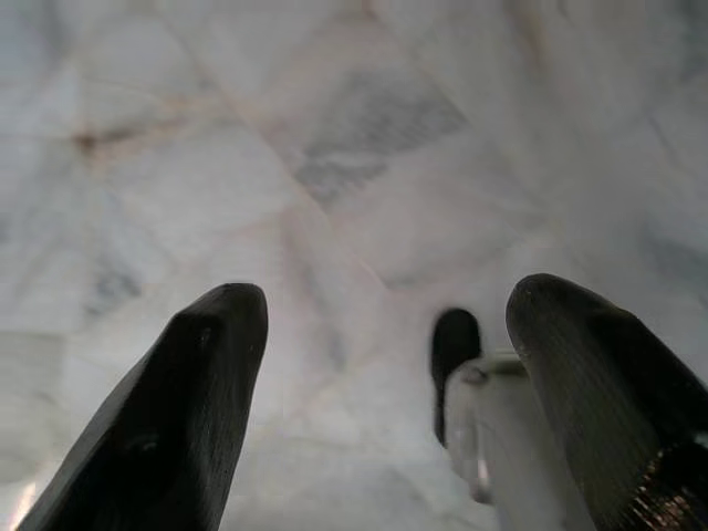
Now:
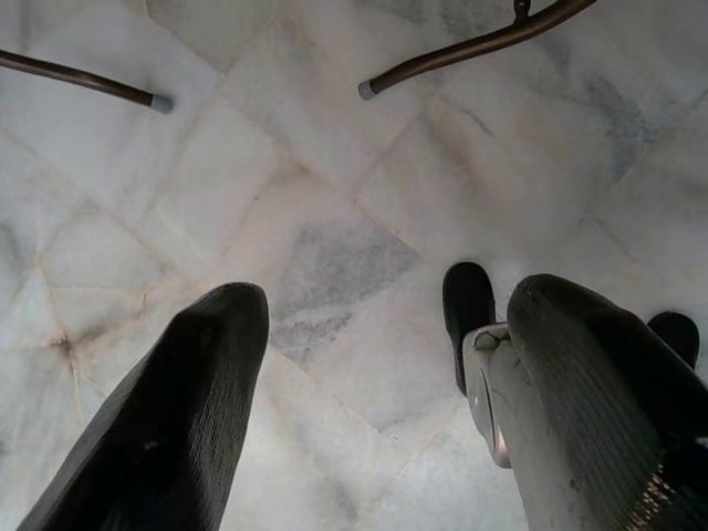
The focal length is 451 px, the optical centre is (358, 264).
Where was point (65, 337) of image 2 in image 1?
[89, 134]
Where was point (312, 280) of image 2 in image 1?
[354, 124]
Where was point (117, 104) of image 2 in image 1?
out of view
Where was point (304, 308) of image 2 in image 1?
[340, 150]
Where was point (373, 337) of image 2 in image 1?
[402, 193]
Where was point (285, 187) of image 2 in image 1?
[349, 27]
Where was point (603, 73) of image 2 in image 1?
out of view
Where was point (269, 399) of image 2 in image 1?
[283, 234]
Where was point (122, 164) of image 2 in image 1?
out of view
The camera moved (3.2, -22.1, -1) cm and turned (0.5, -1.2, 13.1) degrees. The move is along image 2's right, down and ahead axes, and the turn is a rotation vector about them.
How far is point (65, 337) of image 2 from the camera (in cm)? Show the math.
Match in image 1: (89, 134)
Lens distortion: small
Without the rotation = (89, 134) rotated by (-0.5, 1.2, -13.1) degrees = (81, 202)
Shift in y = 202 - 337 = -135 px
Pixels from centre = 202 - 264 = -62 px
Depth = (focal length * move down - pixels from centre * move ahead) / shift = (451 * (-22.1) - (-62) * (-1)) / (-135) = (-9967.1 - 62) / (-135) = -10029.1 / (-135) = 74.3 cm
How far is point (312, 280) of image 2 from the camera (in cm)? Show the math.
Match in image 1: (354, 124)
Lens distortion: small
Without the rotation = (354, 124) rotated by (-0.5, 1.2, -13.1) degrees = (332, 132)
Shift in y = 132 - 280 = -148 px
Pixels from centre = 132 - 264 = -132 px
Depth = (focal length * move down - pixels from centre * move ahead) / shift = (451 * (-22.1) - (-132) * (-1)) / (-148) = (-9967.1 - 132) / (-148) = -10099.1 / (-148) = 68.2 cm
